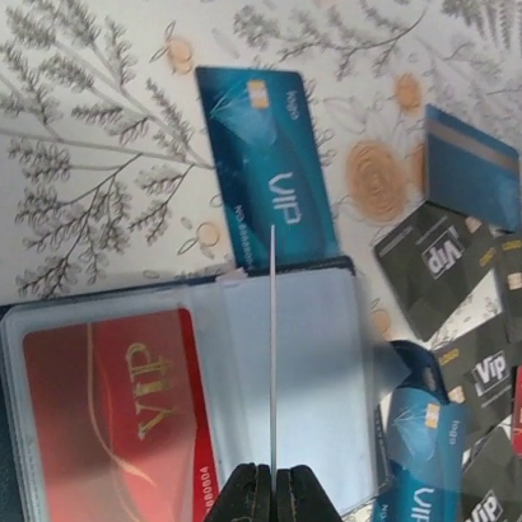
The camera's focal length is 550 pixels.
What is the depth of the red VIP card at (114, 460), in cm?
16.7
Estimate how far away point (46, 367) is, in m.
0.155
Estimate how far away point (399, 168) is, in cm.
26.8
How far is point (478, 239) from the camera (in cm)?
29.6
